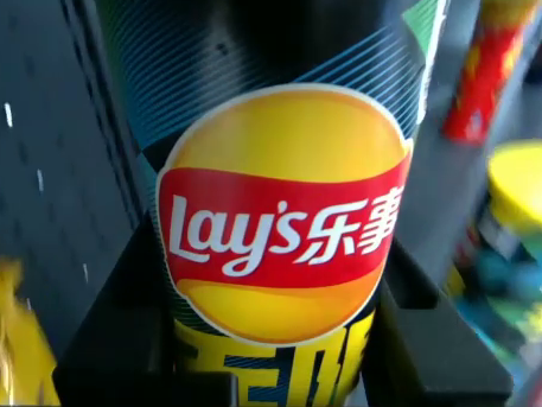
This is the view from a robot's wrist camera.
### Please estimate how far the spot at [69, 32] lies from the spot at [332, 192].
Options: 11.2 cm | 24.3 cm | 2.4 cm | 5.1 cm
24.3 cm

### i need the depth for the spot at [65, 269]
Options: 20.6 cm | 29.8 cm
29.8 cm

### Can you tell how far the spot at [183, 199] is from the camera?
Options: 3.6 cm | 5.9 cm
5.9 cm

